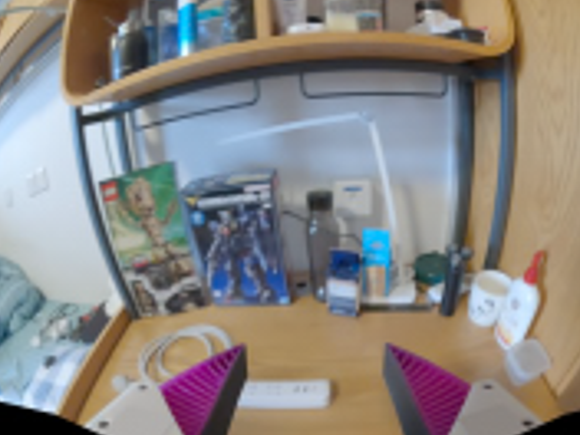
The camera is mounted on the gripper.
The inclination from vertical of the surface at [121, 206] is 5 deg.
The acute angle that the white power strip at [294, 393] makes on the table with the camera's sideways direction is 4 deg.
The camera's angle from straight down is 69 deg.
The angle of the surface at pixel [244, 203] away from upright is 1 deg.
